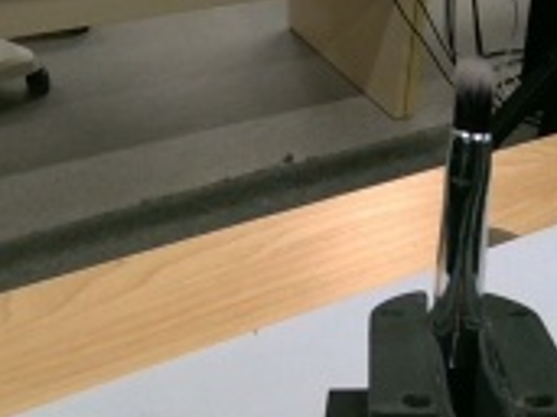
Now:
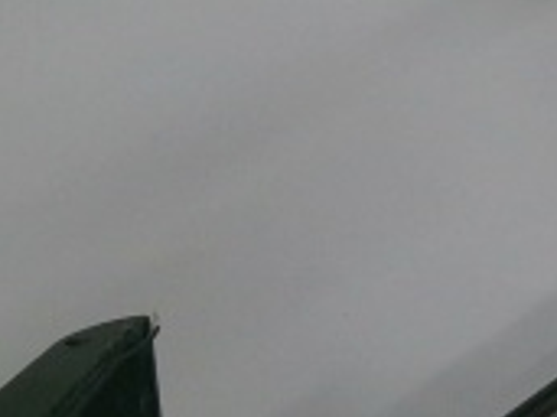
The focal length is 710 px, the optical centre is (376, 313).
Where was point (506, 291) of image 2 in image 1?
out of view
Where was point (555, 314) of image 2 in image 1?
out of view
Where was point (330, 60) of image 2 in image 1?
out of view
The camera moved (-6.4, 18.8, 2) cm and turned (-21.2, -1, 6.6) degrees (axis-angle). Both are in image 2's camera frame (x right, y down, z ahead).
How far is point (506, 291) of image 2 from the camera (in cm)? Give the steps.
Match in image 1: out of view, so can't triangulate
Depth by eye ≈ 14.2 cm
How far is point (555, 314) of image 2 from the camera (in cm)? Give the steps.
Match in image 1: out of view, so can't triangulate
Depth by eye ≈ 14.0 cm
